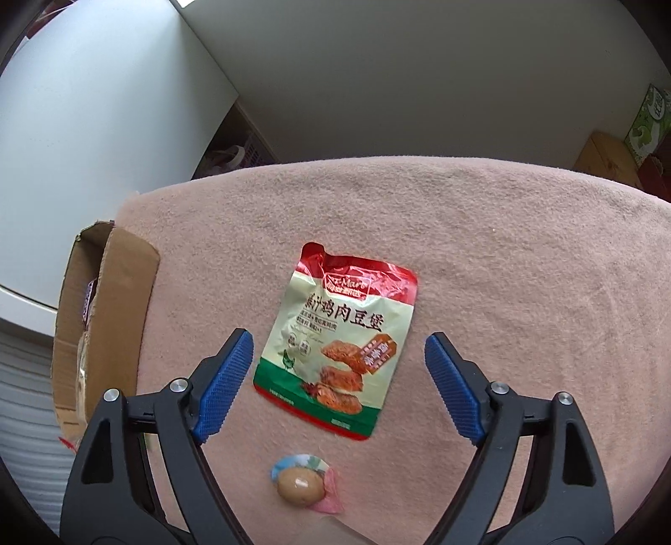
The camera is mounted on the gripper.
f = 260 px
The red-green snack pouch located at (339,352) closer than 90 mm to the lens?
no
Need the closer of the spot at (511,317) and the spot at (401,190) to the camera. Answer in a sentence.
Depth-wise, of the spot at (511,317) and the spot at (401,190), the nearer is the spot at (511,317).
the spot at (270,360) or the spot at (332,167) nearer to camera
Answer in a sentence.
For the spot at (270,360) versus the spot at (332,167), closer to the camera is the spot at (270,360).
